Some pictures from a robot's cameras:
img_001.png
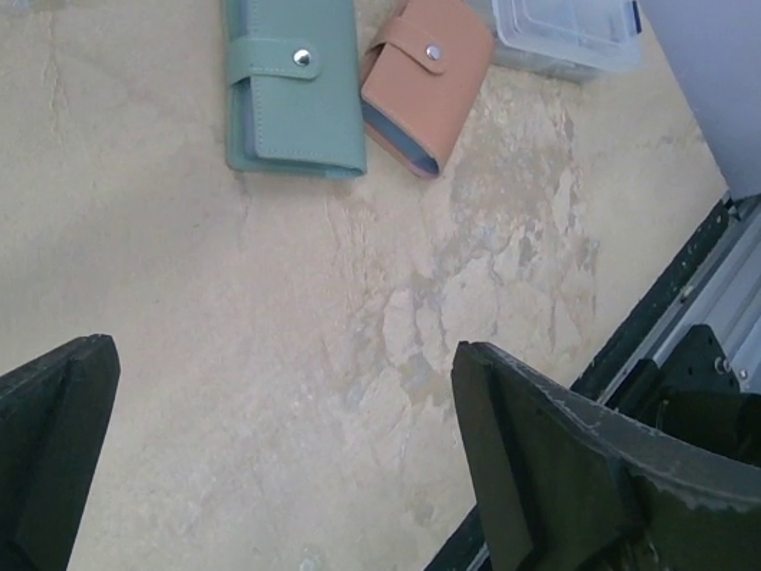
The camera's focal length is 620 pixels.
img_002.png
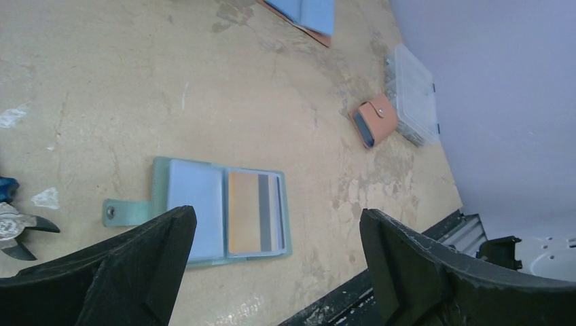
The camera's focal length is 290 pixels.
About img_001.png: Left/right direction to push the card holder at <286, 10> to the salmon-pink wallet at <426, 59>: right.
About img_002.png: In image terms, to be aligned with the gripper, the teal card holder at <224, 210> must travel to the right.
